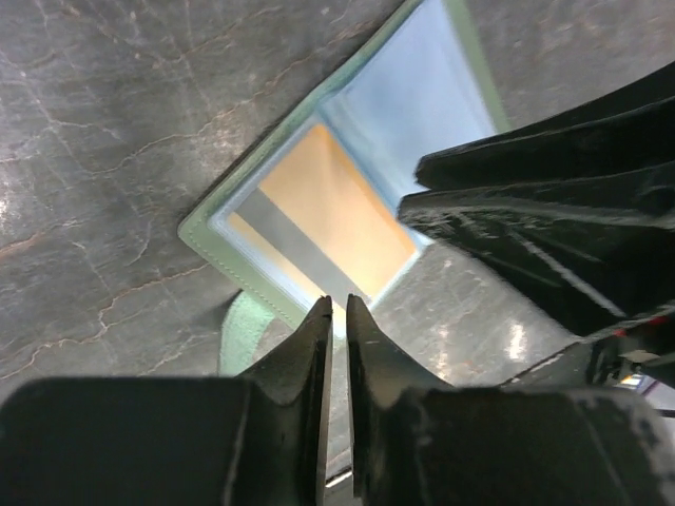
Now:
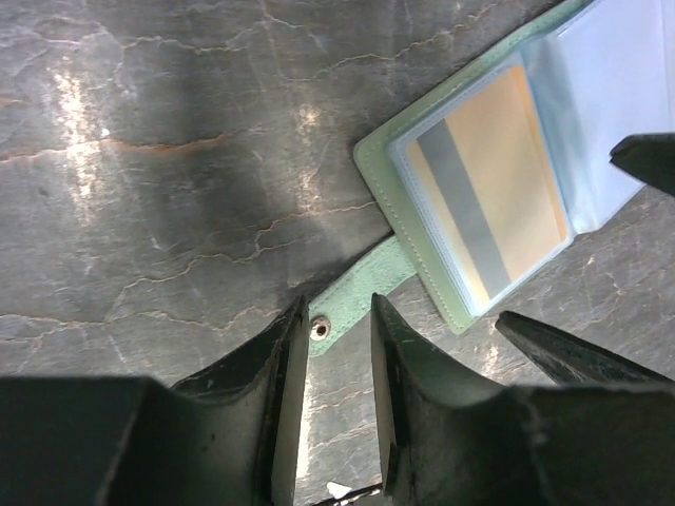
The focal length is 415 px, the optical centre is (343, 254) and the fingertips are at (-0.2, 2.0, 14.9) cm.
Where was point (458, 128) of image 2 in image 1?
[274, 190]
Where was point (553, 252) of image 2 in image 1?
[406, 265]
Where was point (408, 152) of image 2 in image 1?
[230, 223]
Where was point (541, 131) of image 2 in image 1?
[361, 172]
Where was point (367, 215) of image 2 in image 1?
[209, 274]
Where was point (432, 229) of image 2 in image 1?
[276, 278]
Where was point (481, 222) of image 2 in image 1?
[324, 261]
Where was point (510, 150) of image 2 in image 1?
[334, 195]
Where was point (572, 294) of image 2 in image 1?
[438, 295]
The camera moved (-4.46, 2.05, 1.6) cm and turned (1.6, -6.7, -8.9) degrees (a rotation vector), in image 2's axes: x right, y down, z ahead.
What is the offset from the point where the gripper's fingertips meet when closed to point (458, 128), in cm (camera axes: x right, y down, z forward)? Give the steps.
Match in image 1: (274, 190)
Lens distortion: small
With the camera's turn undone = (274, 190) rotated by (-1.6, 6.7, 8.9) degrees = (333, 196)
Parallax in x = 333 - 458 = -125 px
Pixels from centre = 333 - 343 = -10 px
Depth = (focal length × move right - pixels from centre × move ahead) / parallax = (415 × (-4.46) - (-10) × 1.6) / (-125) = (-1850.9 - (-16)) / (-125) = -1834.9 / (-125) = 14.7 cm
Right of the camera = (x - centre x) × depth / focal length = (458 - 343) × 14.7 / 415 = 4.1 cm
Down from the camera = (y - centre y) × depth / focal length = (128 - 254) × 14.7 / 415 = -4.5 cm
Offset = (right, down, depth) - fingertips = (4.1, -4.5, 14.7) - (-0.2, 2.0, 14.9) = (4.3, -6.5, -0.2) cm
Between the fingers? no
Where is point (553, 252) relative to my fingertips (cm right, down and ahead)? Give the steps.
Match in image 1: (406, 265)
Lens distortion: small
With the camera's turn undone = (406, 265) rotated by (-1.6, 6.7, 8.9) degrees = (453, 291)
Parallax in x = 453 - 553 = -100 px
Pixels from centre = 453 - 343 = 110 px
Depth = (focal length × move right - pixels from centre × move ahead) / parallax = (415 × (-4.46) - 110 × 1.6) / (-100) = (-1850.9 - 176) / (-100) = -2026.9 / (-100) = 20.3 cm
Right of the camera = (x - centre x) × depth / focal length = (553 - 343) × 20.3 / 415 = 10.3 cm
Down from the camera = (y - centre y) × depth / focal length = (252 - 254) × 20.3 / 415 = -0.1 cm
Offset = (right, down, depth) - fingertips = (10.3, -0.1, 20.3) - (-0.2, 2.0, 14.9) = (10.5, -2.1, 5.4) cm
Between the fingers? no
